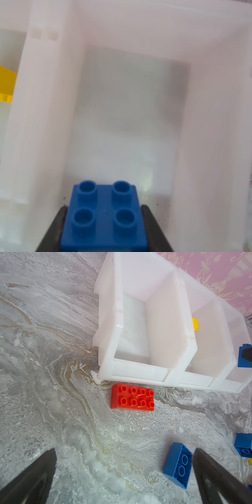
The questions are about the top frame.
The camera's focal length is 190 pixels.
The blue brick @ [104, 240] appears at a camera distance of 0.073 m.
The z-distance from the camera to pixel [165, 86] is 0.182 m.
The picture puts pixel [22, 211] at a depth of 0.100 m.
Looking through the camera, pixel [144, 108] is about 0.181 m away.
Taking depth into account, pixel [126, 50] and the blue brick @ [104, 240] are 0.146 m apart.
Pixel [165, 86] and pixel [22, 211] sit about 0.143 m from each other.
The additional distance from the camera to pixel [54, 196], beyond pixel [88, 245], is 0.095 m.
